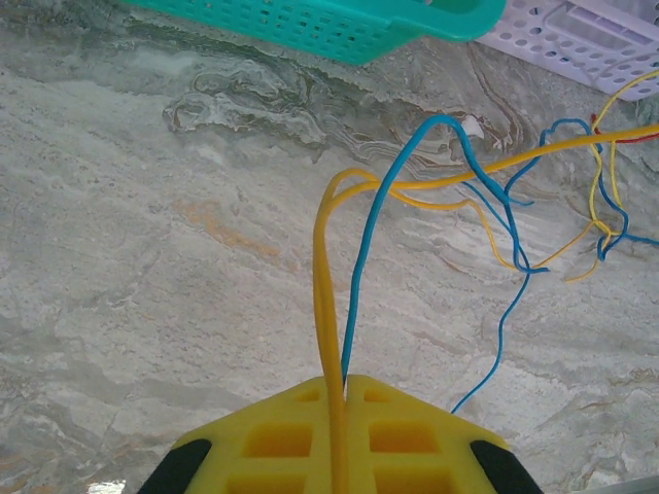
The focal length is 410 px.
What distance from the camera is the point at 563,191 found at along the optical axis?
343mm

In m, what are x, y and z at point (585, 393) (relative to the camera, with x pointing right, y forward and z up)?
(0.207, 0.330, -0.121)

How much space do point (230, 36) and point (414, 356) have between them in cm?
25.3

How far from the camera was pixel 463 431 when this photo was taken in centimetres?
6.6

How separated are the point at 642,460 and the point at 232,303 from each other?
0.369 metres

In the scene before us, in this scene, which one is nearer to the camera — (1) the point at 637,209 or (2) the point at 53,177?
(2) the point at 53,177

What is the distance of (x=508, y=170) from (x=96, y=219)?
29.8 cm

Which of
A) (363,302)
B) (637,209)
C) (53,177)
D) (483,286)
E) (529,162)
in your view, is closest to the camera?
(53,177)

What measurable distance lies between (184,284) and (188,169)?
72mm

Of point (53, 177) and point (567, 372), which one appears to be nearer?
point (53, 177)

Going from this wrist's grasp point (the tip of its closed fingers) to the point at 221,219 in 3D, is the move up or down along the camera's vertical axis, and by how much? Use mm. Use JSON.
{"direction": "up", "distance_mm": 53}

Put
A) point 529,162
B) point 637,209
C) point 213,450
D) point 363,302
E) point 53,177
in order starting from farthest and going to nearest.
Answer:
1. point 637,209
2. point 529,162
3. point 363,302
4. point 53,177
5. point 213,450

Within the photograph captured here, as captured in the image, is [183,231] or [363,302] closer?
[183,231]

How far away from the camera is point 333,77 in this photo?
11.28 inches

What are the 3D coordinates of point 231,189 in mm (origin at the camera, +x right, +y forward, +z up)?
(-66, 258, 37)

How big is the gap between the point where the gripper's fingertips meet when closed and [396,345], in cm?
19.8

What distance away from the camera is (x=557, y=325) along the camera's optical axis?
0.328 meters

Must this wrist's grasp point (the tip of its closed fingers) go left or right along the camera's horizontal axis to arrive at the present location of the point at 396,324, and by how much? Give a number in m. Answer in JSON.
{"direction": "right", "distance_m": 0.043}

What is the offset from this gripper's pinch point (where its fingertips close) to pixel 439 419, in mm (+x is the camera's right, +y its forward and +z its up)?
(17, -23, 5)

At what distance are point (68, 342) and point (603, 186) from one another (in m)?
0.425

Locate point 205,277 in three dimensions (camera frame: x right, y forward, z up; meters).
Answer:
(-0.080, 0.249, -0.018)

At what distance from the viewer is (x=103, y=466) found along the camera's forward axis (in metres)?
0.223

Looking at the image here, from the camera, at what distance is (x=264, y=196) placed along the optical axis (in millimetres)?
264

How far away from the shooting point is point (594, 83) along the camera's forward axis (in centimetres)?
35.8

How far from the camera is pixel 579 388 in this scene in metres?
0.329

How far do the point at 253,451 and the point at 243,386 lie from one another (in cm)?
19.7

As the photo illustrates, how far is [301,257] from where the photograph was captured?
0.268m
